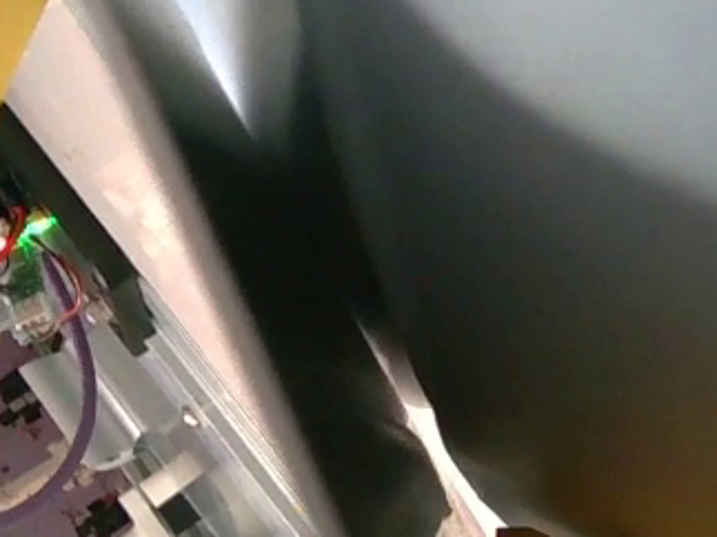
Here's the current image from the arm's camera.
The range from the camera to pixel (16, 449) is 143 inches.
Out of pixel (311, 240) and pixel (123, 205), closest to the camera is pixel (311, 240).
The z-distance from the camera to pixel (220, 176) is 3 inches.
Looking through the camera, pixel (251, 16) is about 3 inches away.
